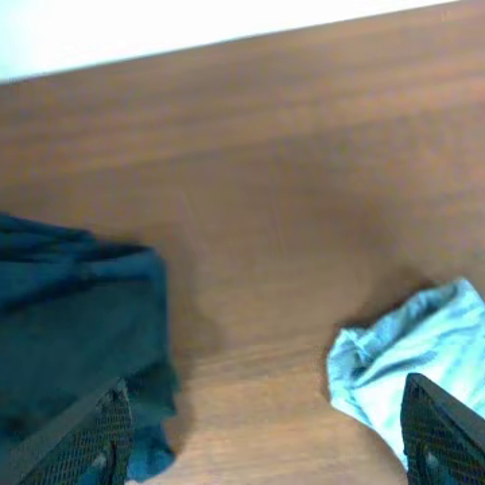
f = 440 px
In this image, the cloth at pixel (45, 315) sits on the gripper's left.
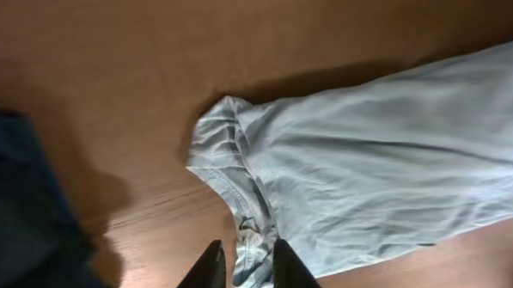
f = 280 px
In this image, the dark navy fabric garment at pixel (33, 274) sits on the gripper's left.
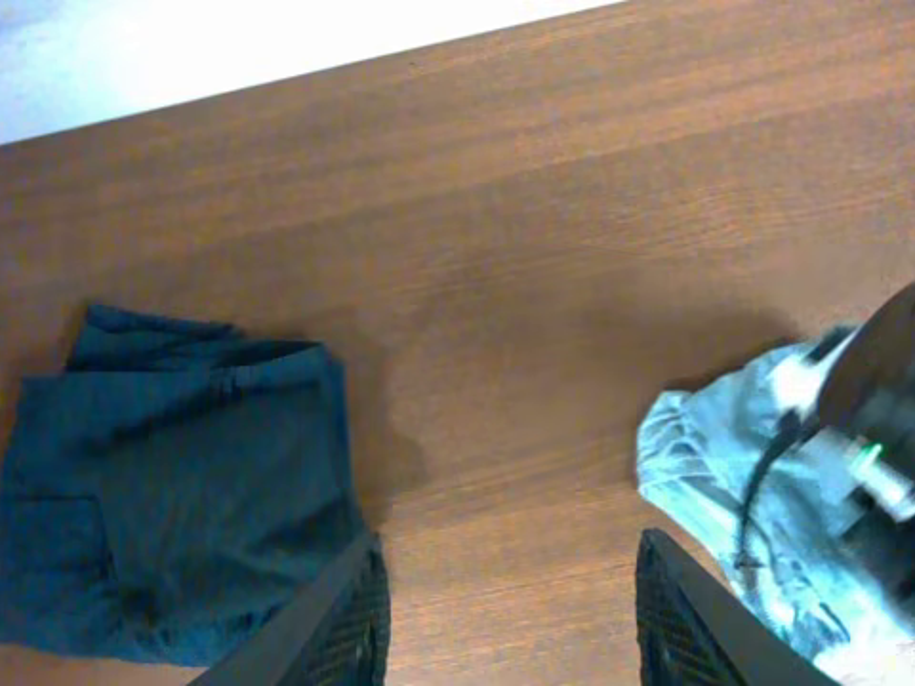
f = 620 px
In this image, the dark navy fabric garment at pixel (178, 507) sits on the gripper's left.
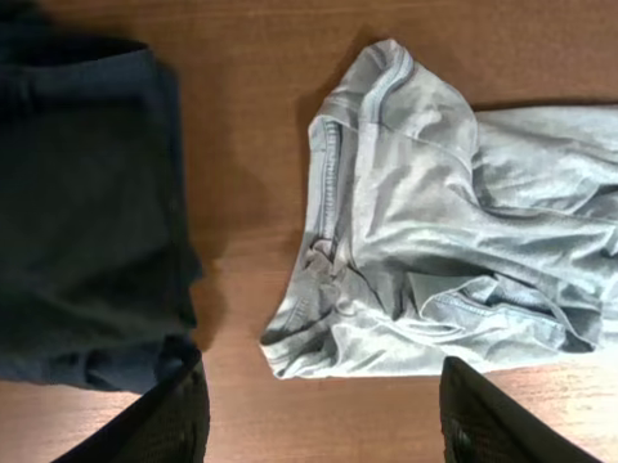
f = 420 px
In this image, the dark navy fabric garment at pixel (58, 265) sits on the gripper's left.
